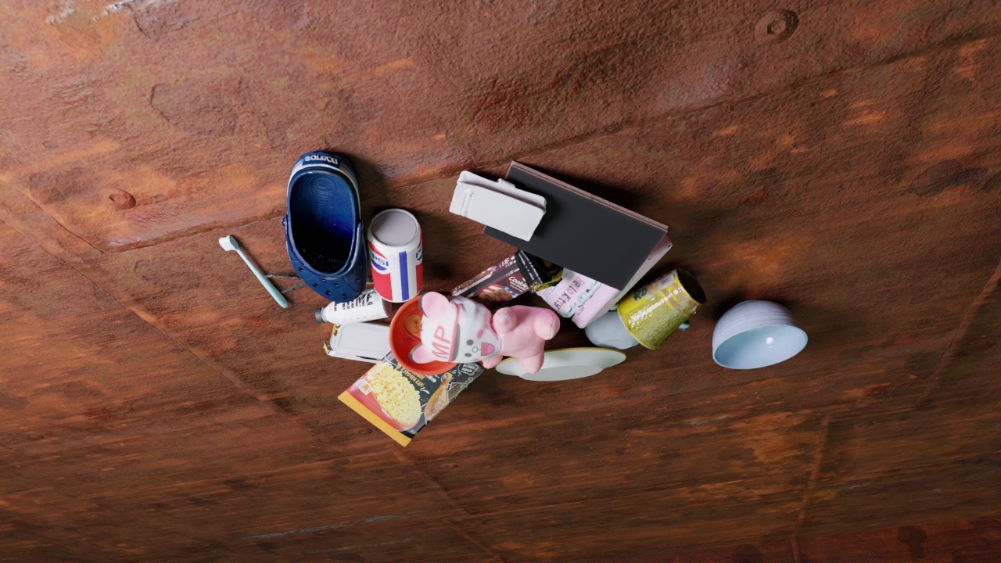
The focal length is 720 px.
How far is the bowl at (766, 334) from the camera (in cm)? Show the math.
Endpoints: (712, 335), (807, 335)
True size: about 15.6 cm
Size in the image = 807 - 712 = 95 px
Distance from the camera = focal length * true size / size in the image = 720 * 15.6 / 95 = 118.2 cm
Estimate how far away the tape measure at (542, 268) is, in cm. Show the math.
Endpoints: (514, 256), (562, 274)
True size: about 7.2 cm
Size in the image = sqrt((562 - 514)^2 + (274 - 256)^2) = 51 px
Distance from the camera = focal length * true size / size in the image = 720 * 7.2 / 51 = 101.6 cm
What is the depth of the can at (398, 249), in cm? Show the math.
Endpoints: (393, 208), (396, 302)
True size: about 12.8 cm
Size in the image = sqrt((396 - 393)^2 + (302 - 208)^2) = 94 px
Distance from the camera = focal length * true size / size in the image = 720 * 12.8 / 94 = 98.0 cm
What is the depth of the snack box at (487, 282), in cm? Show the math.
Endpoints: (452, 294), (525, 253)
True size: about 12.6 cm
Size in the image = sqrt((525 - 452)^2 + (294 - 253)^2) = 84 px
Distance from the camera = focal length * true size / size in the image = 720 * 12.6 / 84 = 108.0 cm
